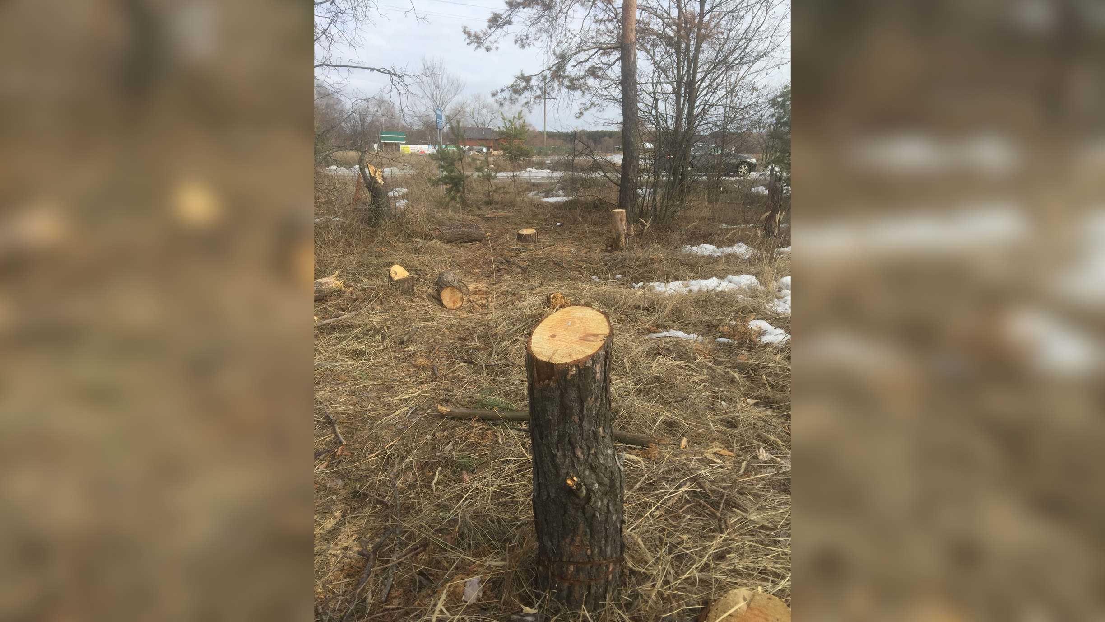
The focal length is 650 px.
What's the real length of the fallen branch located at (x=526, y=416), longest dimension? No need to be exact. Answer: Looks like 0.9 meters.
